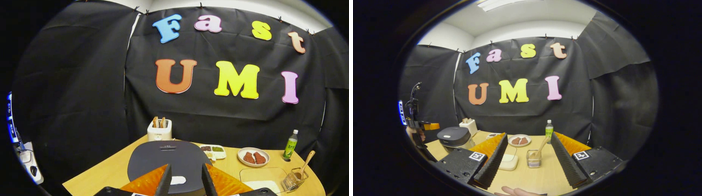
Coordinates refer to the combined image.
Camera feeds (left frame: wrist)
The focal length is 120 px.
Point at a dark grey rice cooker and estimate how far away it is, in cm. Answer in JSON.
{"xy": [172, 157], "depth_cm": 30.5}
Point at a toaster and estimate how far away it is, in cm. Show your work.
Position in the image: (159, 131)
Edge pixels: (147, 129), (171, 128)
Size in the image = sqrt((171 - 147)**2 + (129 - 128)**2) = 24 px
Actual size ~ 12.8 cm
Depth = focal length * actual size / size in the image = 120 * 12.8 / 24 = 64.0 cm
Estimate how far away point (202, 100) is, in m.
0.886
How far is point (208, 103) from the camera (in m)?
0.887
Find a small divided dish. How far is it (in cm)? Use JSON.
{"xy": [213, 150], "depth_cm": 71.9}
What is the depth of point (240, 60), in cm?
80.1
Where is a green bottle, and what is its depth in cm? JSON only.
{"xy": [291, 148], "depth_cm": 52.9}
